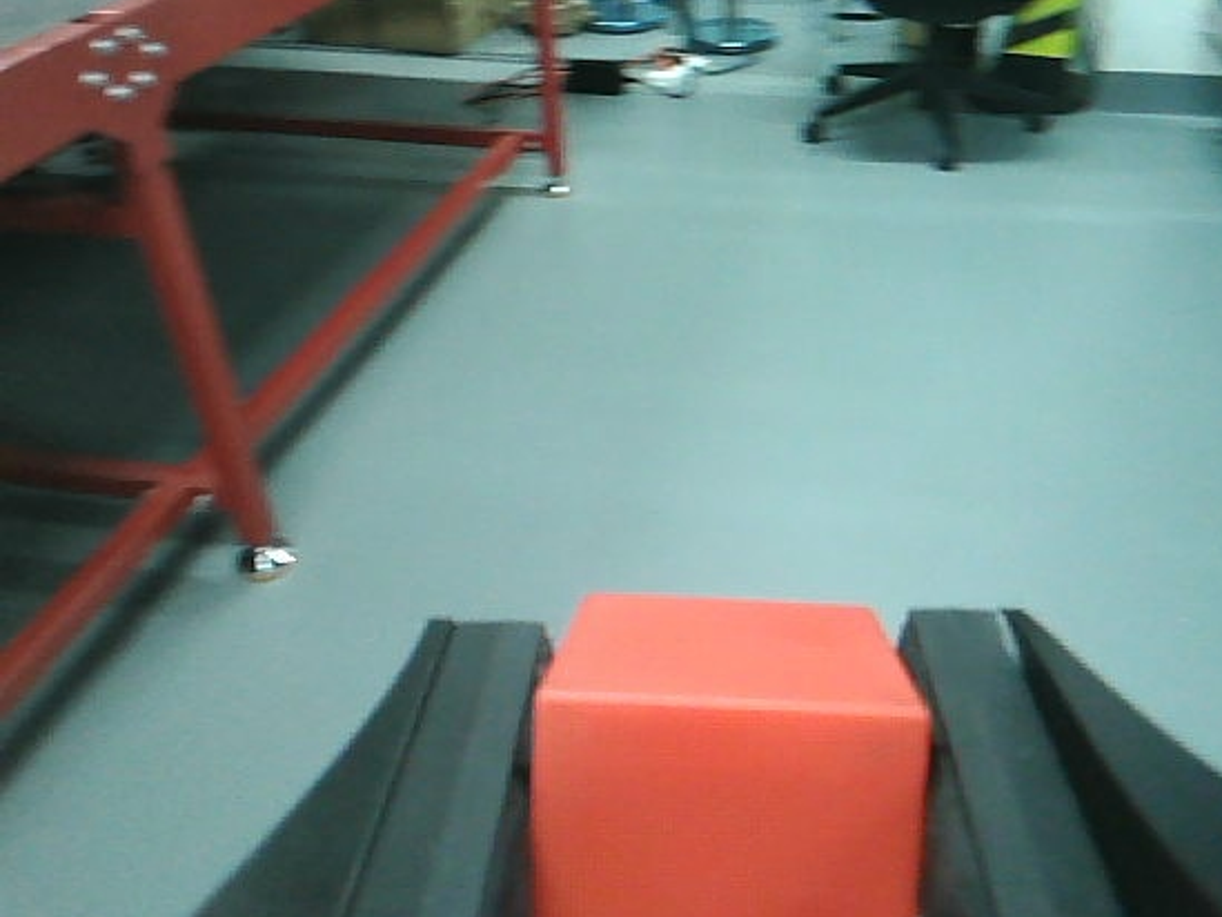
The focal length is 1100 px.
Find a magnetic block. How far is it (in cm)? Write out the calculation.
Location: (735, 746)
Edges: (533, 777), (924, 777)
Size in pixels = 924 - 533 = 391 px
Real size ≈ 3.4 cm
Depth = focal length · real size / size in pixels = 1100 · 3.4 / 391 = 9.6 cm
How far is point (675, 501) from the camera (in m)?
1.699
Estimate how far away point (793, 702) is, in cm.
9.5
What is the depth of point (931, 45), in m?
2.854
